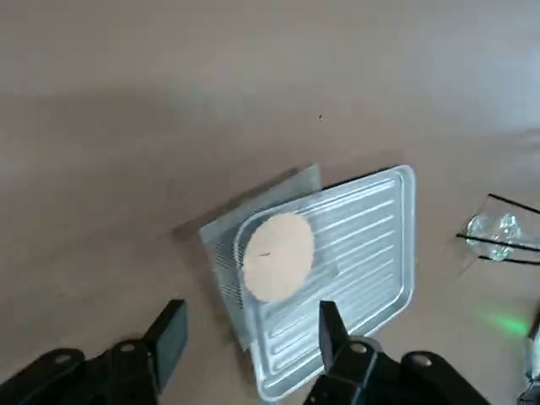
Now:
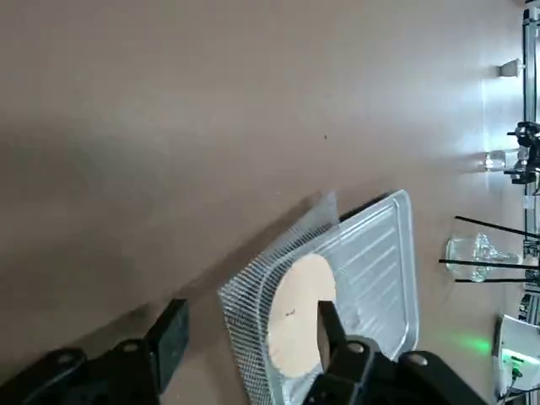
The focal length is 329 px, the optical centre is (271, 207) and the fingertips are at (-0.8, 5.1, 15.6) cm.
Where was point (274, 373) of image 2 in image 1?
[248, 294]
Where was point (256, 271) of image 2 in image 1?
[234, 220]
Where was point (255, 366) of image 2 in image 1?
[231, 287]
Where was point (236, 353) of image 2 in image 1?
[214, 274]
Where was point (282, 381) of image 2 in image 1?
[256, 302]
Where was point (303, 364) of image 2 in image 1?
[276, 294]
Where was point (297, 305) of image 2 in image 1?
[272, 250]
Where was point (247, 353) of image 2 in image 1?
[226, 277]
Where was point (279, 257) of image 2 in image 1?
[256, 212]
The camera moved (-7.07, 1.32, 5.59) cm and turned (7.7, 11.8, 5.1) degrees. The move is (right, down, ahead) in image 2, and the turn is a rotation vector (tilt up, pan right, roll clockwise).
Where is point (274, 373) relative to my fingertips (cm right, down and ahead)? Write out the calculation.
Match in image 1: (248, 294)
Lens distortion: small
Corrected for the turn = (248, 294) rotated by (-7.7, -11.8, -5.1) degrees = (186, 353)
Shift in x = 186 - 274 = -88 px
Pixels from centre = 186 - 271 = -85 px
Depth = (focal length · move right - pixels from centre · move ahead) / shift = (329 · (-7.07) - (-85) · 5.59) / (-88) = (-2326.03 - (-475.15)) / (-88) = -1850.88 / (-88) = 21.0 cm
Right of the camera ≈ 0.2 cm
Down from the camera ≈ 10.7 cm
Offset = (right, down, depth) - fingertips = (0.2, 10.7, 21.0) - (-0.8, 5.1, 15.6) = (1.0, 5.6, 5.4) cm
Between the fingers? no
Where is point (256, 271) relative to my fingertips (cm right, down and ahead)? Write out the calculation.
Match in image 1: (234, 220)
Lens distortion: small
Corrected for the turn = (234, 220) rotated by (-7.7, -11.8, -5.1) degrees = (165, 273)
Shift in x = 165 - 256 = -91 px
Pixels from centre = 165 - 271 = -106 px
Depth = (focal length · move right - pixels from centre · move ahead) / shift = (329 · (-7.07) - (-106) · 5.59) / (-91) = (-2326.03 - (-592.54)) / (-91) = -1733.49 / (-91) = 19.0 cm
Right of the camera = (x - centre x) · depth / focal length = (256 - 271) · 19.0 / 329 = -0.9 cm
Down from the camera = (y - centre y) · depth / focal length = (271 - 207) · 19.0 / 329 = 3.7 cm
Offset = (right, down, depth) - fingertips = (-0.9, 3.7, 19.0) - (-0.8, 5.1, 15.6) = (-0.1, -1.4, 3.4) cm
Between the fingers? no
